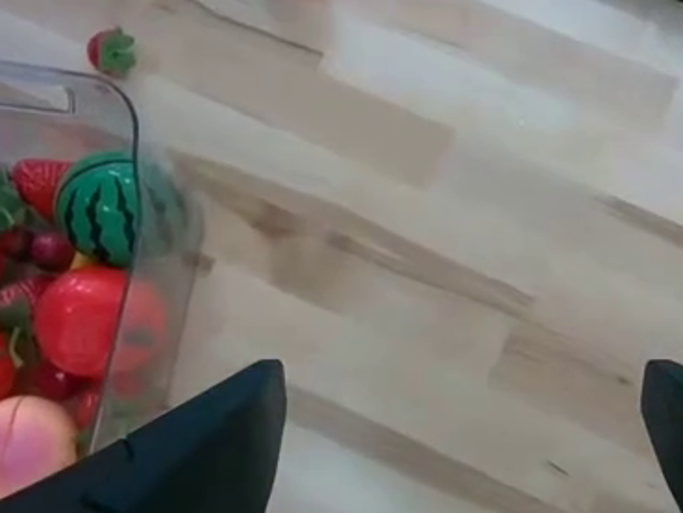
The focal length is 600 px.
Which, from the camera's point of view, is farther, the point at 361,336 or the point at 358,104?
the point at 358,104

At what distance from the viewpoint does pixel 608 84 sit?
1.168 feet

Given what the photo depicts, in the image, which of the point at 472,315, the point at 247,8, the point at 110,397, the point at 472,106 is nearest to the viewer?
the point at 110,397

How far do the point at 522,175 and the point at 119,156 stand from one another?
0.726ft

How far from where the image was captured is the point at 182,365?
1.154ft

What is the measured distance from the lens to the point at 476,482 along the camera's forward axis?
0.313 m

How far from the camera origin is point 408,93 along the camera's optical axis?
0.373 metres

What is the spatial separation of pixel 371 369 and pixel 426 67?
188 millimetres

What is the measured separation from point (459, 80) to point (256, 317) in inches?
7.41

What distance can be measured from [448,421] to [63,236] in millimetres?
237

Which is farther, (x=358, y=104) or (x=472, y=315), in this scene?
(x=358, y=104)

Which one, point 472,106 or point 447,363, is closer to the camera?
point 447,363

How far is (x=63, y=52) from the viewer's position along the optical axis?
41.4 cm

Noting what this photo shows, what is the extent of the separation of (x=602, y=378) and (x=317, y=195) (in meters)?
0.195

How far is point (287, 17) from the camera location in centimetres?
39.8

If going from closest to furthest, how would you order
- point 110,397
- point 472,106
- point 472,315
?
point 110,397 → point 472,315 → point 472,106

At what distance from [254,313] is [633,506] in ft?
0.766

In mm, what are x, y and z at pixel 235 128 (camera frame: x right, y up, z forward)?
(-63, 77, 384)

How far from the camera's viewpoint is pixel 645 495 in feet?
0.975

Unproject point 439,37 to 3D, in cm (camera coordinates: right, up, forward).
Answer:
(6.2, 13.7, 38.0)

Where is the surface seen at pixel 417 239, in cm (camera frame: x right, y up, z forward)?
(4.5, 1.0, 35.0)

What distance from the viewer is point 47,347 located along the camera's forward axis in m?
0.314

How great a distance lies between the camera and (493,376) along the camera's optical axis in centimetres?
32.5
